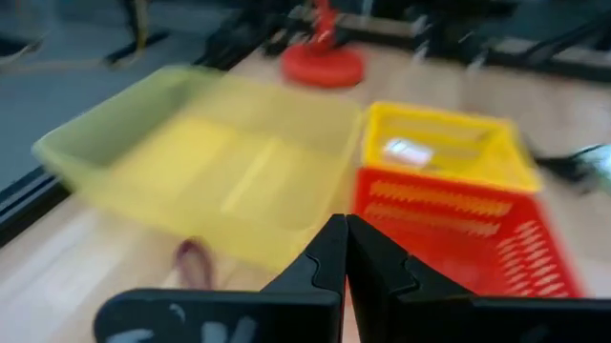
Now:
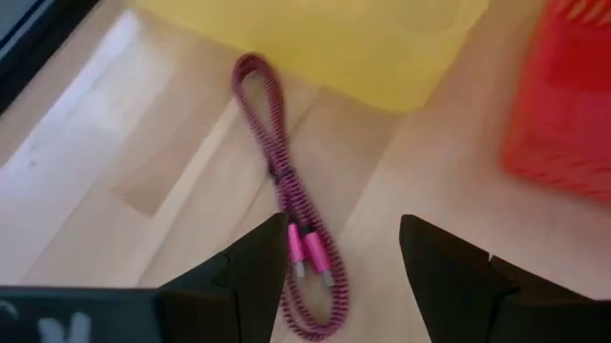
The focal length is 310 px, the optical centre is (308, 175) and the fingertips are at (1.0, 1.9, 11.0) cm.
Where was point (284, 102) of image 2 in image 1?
[213, 269]
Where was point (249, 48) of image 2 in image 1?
[187, 234]
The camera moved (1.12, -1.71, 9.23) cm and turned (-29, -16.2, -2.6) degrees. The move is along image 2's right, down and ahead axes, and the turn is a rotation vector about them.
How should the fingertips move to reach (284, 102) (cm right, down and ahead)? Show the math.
In image 1: (213, 269)
Lens distortion: small, but the shift is too small to rely on once the turn is undone
Depth ≈ 17.4 cm
Right of the camera = (x - centre x) × depth / focal length = (284 - 308) × 17.4 / 310 = -1.3 cm
Down from the camera = (y - centre y) × depth / focal length = (102 - 175) × 17.4 / 310 = -4.1 cm
From the fingertips = (right, down, depth) - fingertips = (-1.3, -4.1, 17.4) - (1.0, 1.9, 11.0) = (-2.3, -6.0, 6.4) cm
Between the fingers? no
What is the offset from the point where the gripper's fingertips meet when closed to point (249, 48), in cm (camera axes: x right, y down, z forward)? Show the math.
In image 1: (187, 234)
Lens distortion: small
Corrected for the turn = (187, 234) rotated by (29, 16.2, 2.6) degrees = (280, 70)
Disparity in x = 280 - 249 = 31 px
Pixels from centre = 280 - 308 = -28 px
Depth = (focal length × move right - pixels from centre × move ahead) / disparity = (310 × 1.12 - (-28) × 9.23) / 31 = (347.2 - (-258.44)) / 31 = 605.64 / 31 = 19.5 cm
Right of the camera = (x - centre x) × depth / focal length = (249 - 308) × 19.5 / 310 = -3.7 cm
Down from the camera = (y - centre y) × depth / focal length = (48 - 175) × 19.5 / 310 = -8.0 cm
From the fingertips = (right, down, depth) - fingertips = (-3.7, -8.0, 19.5) - (1.0, 1.9, 11.0) = (-4.7, -9.9, 8.5) cm
Between the fingers? no
